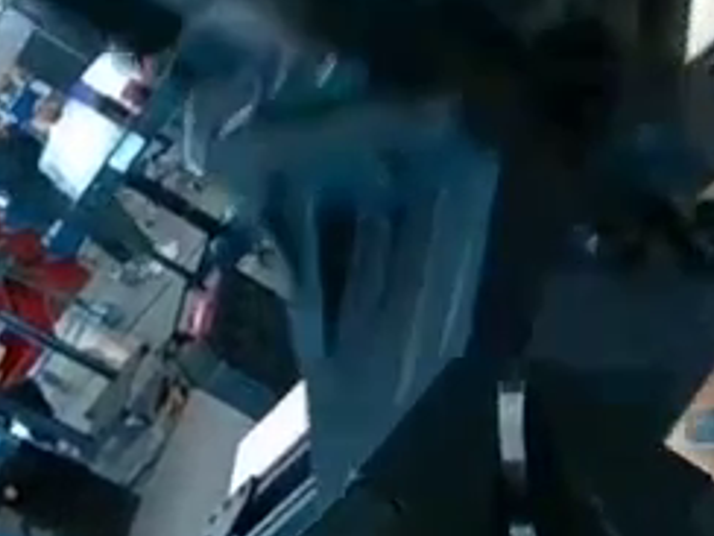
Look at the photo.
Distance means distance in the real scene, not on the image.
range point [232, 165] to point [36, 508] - 4.34 metres.
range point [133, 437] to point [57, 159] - 1.41 metres.
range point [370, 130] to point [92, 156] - 4.06 metres.
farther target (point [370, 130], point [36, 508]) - Point [36, 508].
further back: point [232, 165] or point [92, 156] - Point [92, 156].
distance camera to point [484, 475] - 0.08 metres.
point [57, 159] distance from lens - 4.00 metres.
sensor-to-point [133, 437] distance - 4.61 metres.
